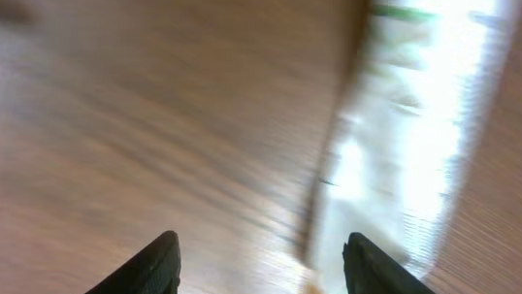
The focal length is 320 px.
[request] sideways offset the white Pantene tube near (x=445, y=1) vs gripper
[A] right: 8.0 cm [B] left: 8.0 cm
[reply] A
[request] How far to go forward till I'm level with the white Pantene tube near (x=445, y=1)?
[A] 2.0 cm [B] 7.6 cm [C] 14.9 cm [D] 3.9 cm
[reply] B
